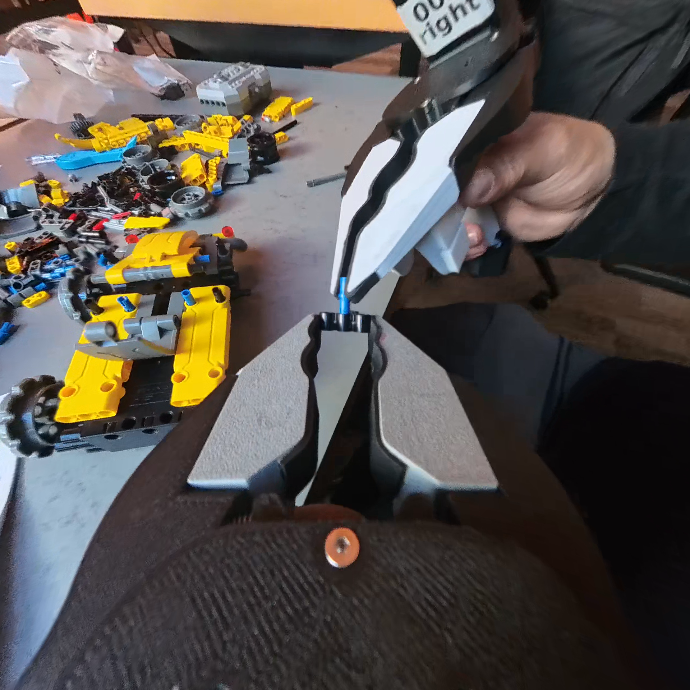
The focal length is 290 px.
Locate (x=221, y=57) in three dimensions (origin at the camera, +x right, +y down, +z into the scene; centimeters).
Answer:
(-23.7, -55.4, 55.8)

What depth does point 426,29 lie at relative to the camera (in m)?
0.155

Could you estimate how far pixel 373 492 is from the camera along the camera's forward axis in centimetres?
14.7

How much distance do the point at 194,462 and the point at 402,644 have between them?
0.174 ft

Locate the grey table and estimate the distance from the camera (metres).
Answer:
(298, 224), 0.257 metres

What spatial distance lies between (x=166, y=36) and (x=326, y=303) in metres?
0.802

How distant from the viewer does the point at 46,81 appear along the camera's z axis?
336mm

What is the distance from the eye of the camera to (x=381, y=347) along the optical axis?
106 millimetres

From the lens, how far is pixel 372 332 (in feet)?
0.394

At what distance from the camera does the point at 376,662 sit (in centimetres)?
3.9

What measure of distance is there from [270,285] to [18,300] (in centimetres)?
18.3

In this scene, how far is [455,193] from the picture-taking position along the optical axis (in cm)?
12.2

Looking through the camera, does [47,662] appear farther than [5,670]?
No

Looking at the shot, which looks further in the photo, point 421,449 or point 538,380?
point 538,380

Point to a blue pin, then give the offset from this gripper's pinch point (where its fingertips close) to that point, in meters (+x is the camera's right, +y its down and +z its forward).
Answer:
[343,295], offset (-0.001, -0.007, -0.024)

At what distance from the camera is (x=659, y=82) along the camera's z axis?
1.878ft

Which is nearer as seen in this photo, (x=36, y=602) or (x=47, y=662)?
(x=47, y=662)

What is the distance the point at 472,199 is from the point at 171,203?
0.821 feet

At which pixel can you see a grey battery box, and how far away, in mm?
(233, 87), 354 mm

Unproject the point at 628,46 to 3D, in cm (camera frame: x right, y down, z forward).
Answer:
(55.0, -57.9, 56.1)

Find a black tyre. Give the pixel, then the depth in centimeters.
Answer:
[30,414], 13.2 centimeters
